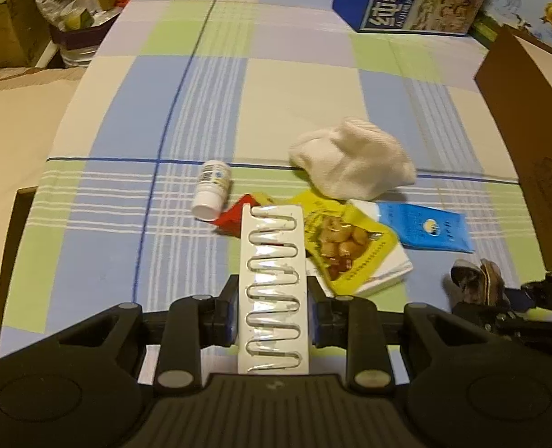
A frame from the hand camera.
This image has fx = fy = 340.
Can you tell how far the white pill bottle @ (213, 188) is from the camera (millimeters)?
269 millimetres

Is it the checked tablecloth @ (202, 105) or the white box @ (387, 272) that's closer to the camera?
the white box

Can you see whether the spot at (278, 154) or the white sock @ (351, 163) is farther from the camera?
the spot at (278, 154)

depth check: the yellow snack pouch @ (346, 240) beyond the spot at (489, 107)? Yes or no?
no

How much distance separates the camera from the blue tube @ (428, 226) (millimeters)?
297 millimetres

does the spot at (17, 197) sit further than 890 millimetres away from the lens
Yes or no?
no

